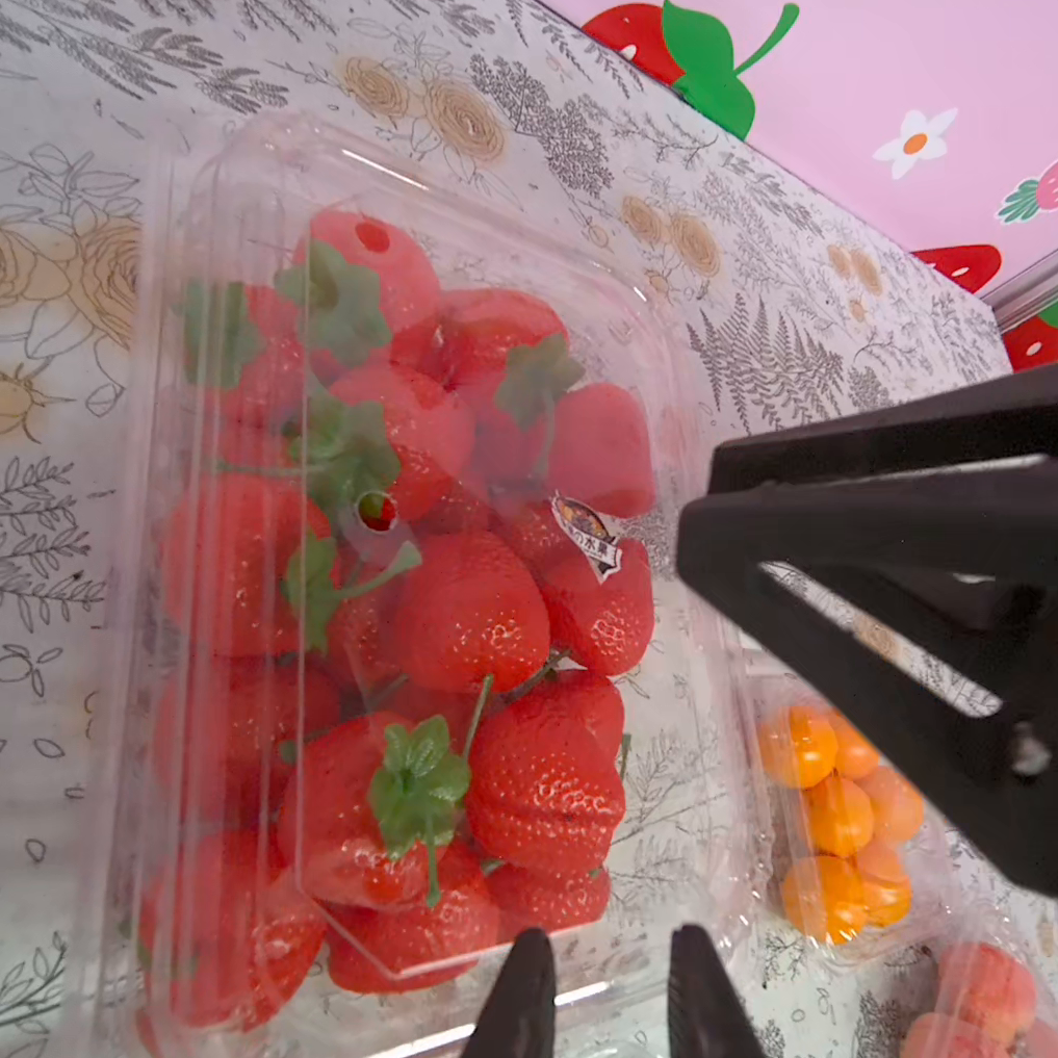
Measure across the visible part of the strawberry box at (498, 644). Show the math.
Real span ≈ 21.2 cm
Edge pixels: (112, 609), (723, 665)
Span in pixels = √((723 - 112)² + (665 - 609)²) = 614 px
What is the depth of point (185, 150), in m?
0.23
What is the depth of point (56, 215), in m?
0.20
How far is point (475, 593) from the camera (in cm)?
16.5
